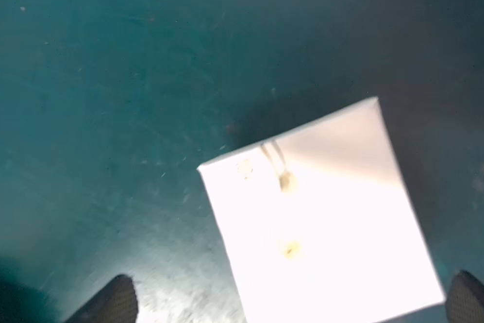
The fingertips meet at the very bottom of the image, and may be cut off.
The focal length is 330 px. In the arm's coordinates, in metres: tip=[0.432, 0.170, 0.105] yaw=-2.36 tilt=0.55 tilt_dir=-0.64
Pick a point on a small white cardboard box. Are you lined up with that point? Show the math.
Small white cardboard box: at (330, 263)
Going straight down, the gripper lands at: (304, 248)
Error right in the picture ≈ 0.013 m
Error up in the picture ≈ -0.006 m
Picture right, in the arm's axes = (cos(yaw), sin(yaw)) = (cos(-2.36), sin(-2.36)) = (-0.710, -0.704)
Picture up, in the arm's axes = (-sin(yaw), cos(yaw)) = (0.704, -0.710)
Move = error right * picture right + error up * picture up = 0.013 * (-0.710, -0.704) + (-0.006) * (0.704, -0.710) = (-0.013, -0.005) m
Goal = tip + move = (0.432, 0.170) + (-0.013, -0.005) = (0.419, 0.165) m
Length of the move = sqrt((-0.013)^2 + (-0.005)^2) = 0.014 m
Lined up (within 0.02 m)? 0.014 < 0.02, so yes
